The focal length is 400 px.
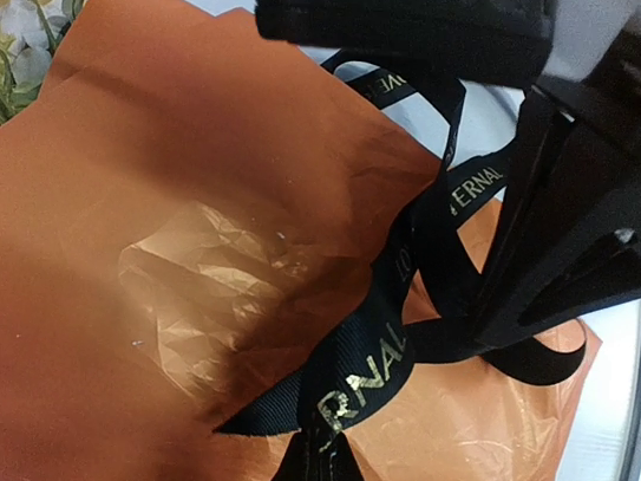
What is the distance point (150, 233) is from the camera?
12.6cm

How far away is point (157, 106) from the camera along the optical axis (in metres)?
0.142

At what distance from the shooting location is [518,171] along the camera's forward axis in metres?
0.106

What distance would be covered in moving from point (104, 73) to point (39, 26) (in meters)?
0.070

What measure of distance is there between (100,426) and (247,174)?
108 mm

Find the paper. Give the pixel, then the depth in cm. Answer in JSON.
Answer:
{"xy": [133, 226], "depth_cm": 12.4}

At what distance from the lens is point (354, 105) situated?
0.196 meters

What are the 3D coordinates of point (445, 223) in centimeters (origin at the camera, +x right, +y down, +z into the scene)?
(5.5, -0.7, 17.1)

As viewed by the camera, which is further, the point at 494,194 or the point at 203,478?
the point at 494,194

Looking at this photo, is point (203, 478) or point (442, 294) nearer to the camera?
point (203, 478)

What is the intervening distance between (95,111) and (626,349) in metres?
0.357

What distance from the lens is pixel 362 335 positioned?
13.3cm

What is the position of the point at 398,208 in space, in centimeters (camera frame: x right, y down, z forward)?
(3.5, -1.4, 18.0)

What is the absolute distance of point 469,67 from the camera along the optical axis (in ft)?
0.207

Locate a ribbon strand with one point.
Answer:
[362, 378]

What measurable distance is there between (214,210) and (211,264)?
19mm

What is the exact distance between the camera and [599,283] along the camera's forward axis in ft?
0.331

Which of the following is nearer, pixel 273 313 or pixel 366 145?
pixel 273 313

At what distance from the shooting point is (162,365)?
12.2cm
